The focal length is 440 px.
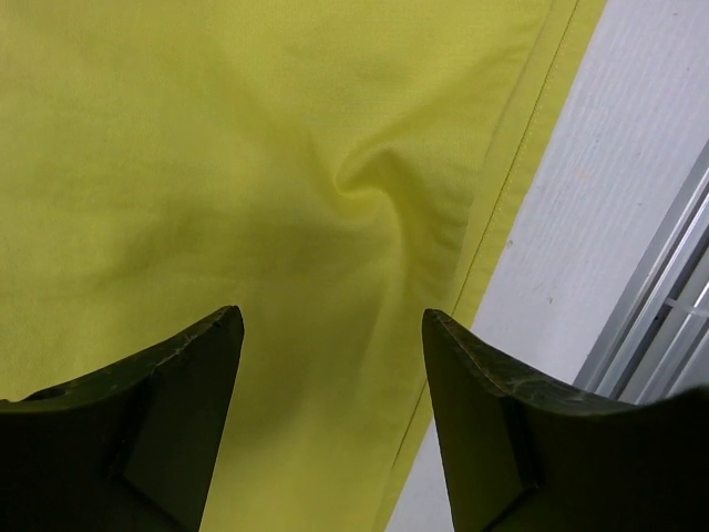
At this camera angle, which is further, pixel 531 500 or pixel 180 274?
pixel 180 274

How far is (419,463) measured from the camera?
0.219 metres

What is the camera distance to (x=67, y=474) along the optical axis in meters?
0.060

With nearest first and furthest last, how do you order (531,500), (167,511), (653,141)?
(531,500) → (167,511) → (653,141)

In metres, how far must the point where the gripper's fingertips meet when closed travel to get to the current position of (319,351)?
0.033

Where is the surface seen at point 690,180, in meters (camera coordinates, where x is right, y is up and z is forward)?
(0.158, 0.041, 0.197)

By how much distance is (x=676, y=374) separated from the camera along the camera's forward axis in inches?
9.36

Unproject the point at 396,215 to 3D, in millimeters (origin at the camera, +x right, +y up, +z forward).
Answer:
(19, 21, 167)

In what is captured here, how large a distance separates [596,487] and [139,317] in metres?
0.144

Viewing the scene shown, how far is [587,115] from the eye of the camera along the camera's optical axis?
0.175 metres

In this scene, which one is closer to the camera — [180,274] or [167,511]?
[167,511]

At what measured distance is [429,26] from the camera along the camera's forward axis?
151mm

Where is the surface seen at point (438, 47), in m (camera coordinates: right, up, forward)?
(0.033, 0.079, 0.153)

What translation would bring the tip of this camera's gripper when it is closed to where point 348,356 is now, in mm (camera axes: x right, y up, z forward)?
(6, -19, 32)

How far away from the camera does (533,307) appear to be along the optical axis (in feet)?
0.660

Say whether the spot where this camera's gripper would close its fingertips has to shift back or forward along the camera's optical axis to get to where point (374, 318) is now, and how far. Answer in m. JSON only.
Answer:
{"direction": "forward", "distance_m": 0.029}

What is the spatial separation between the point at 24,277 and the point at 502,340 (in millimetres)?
190

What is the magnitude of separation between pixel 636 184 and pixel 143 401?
207mm

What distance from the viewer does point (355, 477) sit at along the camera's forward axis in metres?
0.204

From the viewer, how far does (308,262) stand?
163 millimetres

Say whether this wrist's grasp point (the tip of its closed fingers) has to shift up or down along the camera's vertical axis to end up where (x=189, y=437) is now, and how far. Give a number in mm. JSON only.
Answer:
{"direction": "down", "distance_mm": 23}

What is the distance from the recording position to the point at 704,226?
218 millimetres

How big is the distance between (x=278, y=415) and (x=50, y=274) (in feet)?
0.325

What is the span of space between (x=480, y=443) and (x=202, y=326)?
0.080 m

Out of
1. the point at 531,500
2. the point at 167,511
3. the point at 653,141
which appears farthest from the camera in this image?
the point at 653,141

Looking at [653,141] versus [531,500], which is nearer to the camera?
[531,500]

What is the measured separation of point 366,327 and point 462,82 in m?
0.099
